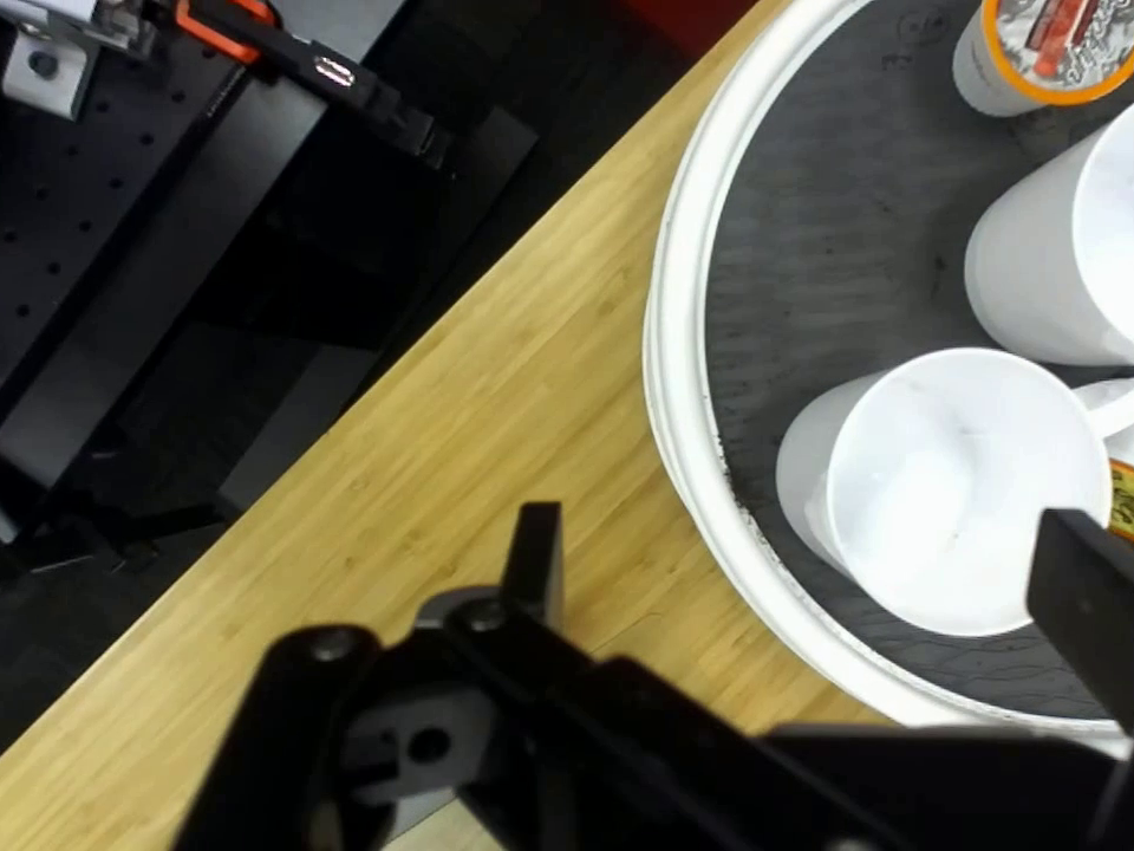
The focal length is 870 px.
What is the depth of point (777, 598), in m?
0.296
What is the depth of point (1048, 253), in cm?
23.7
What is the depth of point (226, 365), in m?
1.166
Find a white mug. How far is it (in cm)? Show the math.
Location: (943, 447)
Edges: (923, 628), (981, 349)
Apparent size = √((981 - 923)² + (628 - 349)²) = 285 px
Physical size ≈ 7.2 cm
Depth = focal length × physical size / apparent size = 870 × 7.2 / 285 = 22.0 cm
